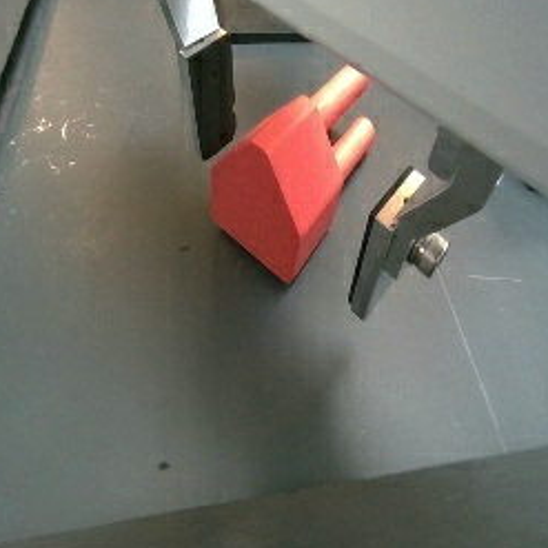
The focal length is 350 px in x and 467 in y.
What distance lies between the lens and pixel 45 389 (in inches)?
5.64

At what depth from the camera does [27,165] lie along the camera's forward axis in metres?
0.198

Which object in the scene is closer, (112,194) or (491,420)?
(491,420)

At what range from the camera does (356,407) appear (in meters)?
0.151

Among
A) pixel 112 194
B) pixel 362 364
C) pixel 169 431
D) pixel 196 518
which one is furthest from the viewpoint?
pixel 112 194

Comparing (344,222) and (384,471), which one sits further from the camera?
(344,222)

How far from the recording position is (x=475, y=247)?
19.9cm

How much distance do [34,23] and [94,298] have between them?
21.2cm

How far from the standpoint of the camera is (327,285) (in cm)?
17.8

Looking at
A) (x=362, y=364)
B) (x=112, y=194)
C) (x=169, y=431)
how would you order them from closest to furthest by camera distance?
(x=169, y=431) → (x=362, y=364) → (x=112, y=194)

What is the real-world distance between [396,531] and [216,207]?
0.423ft

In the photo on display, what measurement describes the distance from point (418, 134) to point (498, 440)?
15.5 cm

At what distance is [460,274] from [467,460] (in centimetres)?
7.6

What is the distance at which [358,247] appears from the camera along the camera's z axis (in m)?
0.192

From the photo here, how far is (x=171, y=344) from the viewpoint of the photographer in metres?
0.157

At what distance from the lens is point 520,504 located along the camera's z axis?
11.5 centimetres

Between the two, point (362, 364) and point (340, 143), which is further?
point (340, 143)

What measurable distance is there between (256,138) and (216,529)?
11.0 centimetres

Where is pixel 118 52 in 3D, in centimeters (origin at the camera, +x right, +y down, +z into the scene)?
(-11.7, -12.5, 25.6)

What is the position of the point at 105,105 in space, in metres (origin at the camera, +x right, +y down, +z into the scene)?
(-0.113, -0.085, 0.228)

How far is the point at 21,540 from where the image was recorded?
119mm

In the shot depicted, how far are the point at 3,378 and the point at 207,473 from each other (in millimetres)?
93

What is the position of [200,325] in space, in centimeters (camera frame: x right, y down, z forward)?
(-3.5, 1.8, 16.3)
